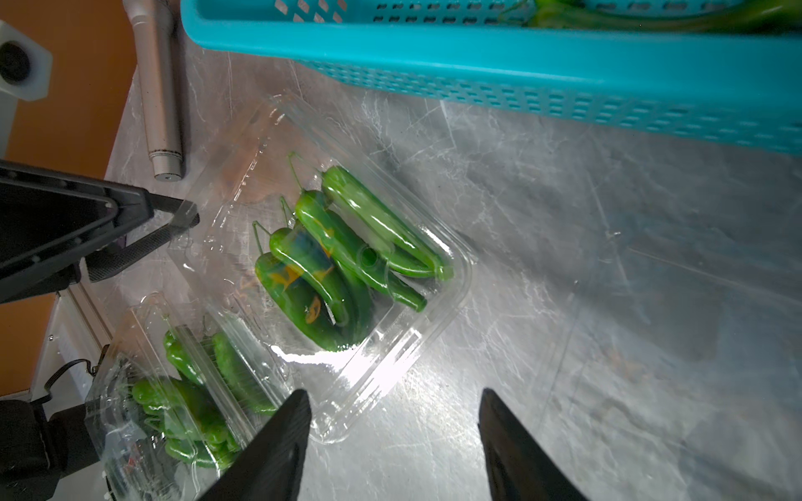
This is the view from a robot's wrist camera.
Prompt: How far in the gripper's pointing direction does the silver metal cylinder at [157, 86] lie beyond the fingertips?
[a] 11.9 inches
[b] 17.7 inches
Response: [a] 11.9 inches

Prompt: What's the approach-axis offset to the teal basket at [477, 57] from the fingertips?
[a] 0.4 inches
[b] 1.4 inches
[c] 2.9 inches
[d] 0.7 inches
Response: [b] 1.4 inches

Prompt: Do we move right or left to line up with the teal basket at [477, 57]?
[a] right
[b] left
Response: [a] right

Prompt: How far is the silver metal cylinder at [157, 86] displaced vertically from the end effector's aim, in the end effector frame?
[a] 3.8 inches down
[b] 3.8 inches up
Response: [b] 3.8 inches up

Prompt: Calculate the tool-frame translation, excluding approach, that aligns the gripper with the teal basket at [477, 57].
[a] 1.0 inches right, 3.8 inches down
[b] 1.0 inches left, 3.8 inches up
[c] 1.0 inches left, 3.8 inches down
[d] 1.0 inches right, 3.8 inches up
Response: [d] 1.0 inches right, 3.8 inches up

